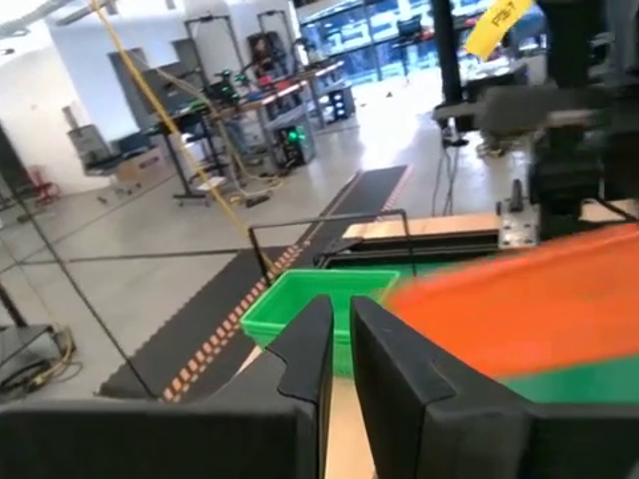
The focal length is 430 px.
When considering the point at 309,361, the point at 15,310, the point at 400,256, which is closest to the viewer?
the point at 309,361

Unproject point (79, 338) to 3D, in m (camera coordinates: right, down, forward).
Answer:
(-1.634, 0.674, 2.826)

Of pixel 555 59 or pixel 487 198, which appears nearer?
pixel 555 59

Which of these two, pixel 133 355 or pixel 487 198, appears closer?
pixel 133 355

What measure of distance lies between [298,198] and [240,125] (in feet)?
5.583

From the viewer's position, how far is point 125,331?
273.7 cm

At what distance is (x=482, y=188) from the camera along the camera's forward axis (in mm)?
3123

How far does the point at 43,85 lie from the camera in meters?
5.157

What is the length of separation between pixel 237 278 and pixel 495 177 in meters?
2.031

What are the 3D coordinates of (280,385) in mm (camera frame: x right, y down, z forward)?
(-6, 21, 62)

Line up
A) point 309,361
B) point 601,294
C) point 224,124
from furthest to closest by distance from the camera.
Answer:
point 224,124, point 601,294, point 309,361

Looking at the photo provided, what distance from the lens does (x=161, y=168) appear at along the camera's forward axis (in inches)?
233.45

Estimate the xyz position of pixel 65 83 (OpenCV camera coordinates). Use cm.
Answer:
(-318.2, -196.3, 522.9)

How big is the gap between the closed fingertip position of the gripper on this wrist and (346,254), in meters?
0.688

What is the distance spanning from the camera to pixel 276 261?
121.70 inches

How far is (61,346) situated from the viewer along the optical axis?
275.7cm

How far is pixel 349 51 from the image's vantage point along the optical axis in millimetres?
5186

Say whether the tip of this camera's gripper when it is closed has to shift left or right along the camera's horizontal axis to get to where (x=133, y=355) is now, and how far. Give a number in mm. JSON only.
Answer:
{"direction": "left", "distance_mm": 1092}

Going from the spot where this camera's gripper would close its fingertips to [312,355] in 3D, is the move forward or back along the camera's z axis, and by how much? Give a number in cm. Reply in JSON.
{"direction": "back", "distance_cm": 3.7}

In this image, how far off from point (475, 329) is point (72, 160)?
625.0cm

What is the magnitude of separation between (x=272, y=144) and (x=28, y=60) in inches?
124.45

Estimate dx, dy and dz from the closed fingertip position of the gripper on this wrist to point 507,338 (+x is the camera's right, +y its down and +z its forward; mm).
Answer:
(90, 30, 111)

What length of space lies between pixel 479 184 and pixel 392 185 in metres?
0.745

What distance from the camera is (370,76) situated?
5.271 m

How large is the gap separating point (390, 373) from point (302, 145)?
516.8 cm

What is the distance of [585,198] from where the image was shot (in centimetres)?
61.5

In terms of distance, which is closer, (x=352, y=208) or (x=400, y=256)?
(x=400, y=256)
